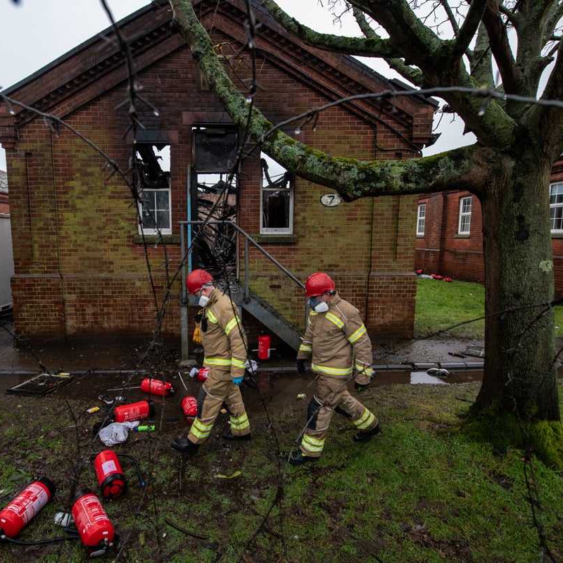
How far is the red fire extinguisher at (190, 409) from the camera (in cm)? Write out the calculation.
Edges: (189, 395), (189, 422)
True size ≈ 33.2 cm
Apparent size = 422 − 395 = 27 px
Focal length ≈ 380 px
Distance = focal length × true size ÷ apparent size = 380 × 33.2 ÷ 27 = 467.3 cm
